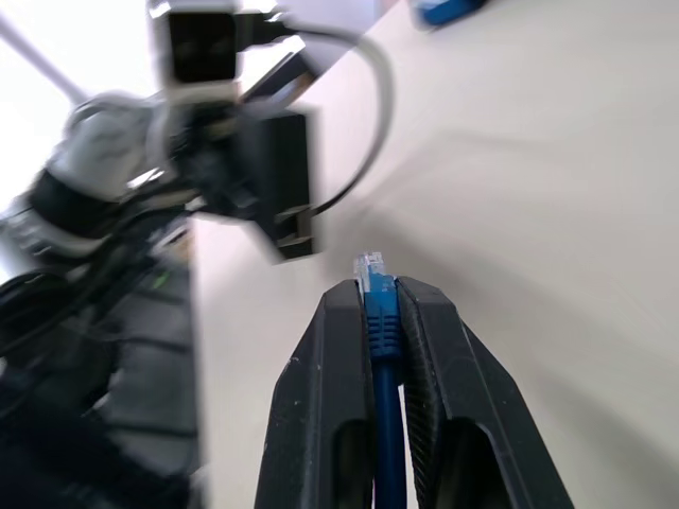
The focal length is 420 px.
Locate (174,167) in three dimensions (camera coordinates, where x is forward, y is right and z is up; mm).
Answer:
(238, -91, 50)

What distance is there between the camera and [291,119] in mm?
144

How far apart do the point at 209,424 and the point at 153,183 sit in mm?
165

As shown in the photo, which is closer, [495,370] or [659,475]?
[495,370]

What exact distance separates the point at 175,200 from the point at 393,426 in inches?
9.21

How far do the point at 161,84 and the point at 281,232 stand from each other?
0.113 m

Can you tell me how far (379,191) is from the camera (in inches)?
13.32

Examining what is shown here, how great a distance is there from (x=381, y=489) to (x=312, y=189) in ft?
0.365

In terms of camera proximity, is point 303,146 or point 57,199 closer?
point 303,146

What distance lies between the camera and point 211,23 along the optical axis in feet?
0.655

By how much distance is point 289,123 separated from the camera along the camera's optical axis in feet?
0.473

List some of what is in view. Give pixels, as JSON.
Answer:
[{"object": "clear plug", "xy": [370, 268]}]

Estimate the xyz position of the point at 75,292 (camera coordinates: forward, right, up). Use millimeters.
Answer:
(302, -188, -28)

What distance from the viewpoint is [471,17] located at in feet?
1.497

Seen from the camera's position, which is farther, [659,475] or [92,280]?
[92,280]

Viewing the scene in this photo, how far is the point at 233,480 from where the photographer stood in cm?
23.8

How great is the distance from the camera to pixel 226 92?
8.81 inches

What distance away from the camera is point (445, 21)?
46.8 cm
